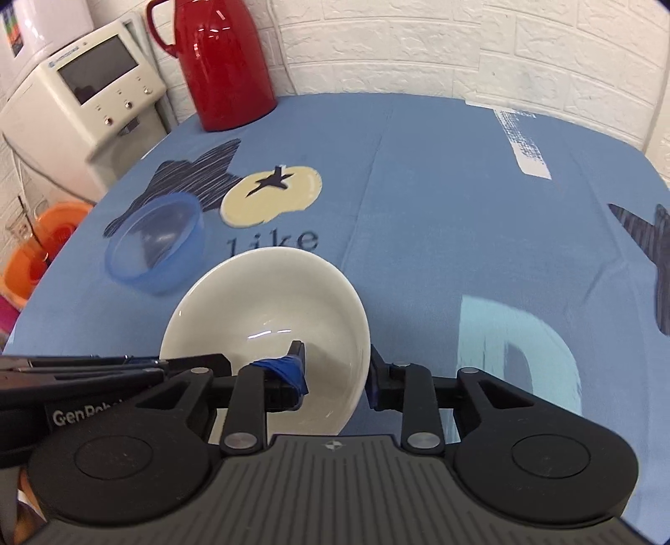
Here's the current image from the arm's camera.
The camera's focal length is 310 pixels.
For this image, determine the depth of pixel (161, 94). Round it.

Close to 50 cm.

Relative to the camera, is pixel (166, 90) farther off than pixel (348, 351)? Return a boolean.

True

Say whether pixel (455, 338) is located less than 30 cm from the camera that shot this. Return a boolean.

True

What's the as-the-crow-flies distance from pixel (166, 90) to pixel (348, 351)? Round it.

About 67 cm apart.

What's the depth of pixel (364, 125) in this frame? Round it.

Estimated at 38 cm.

Straight-line distance, pixel (482, 434) to pixel (161, 94)? Round it.

~72 cm

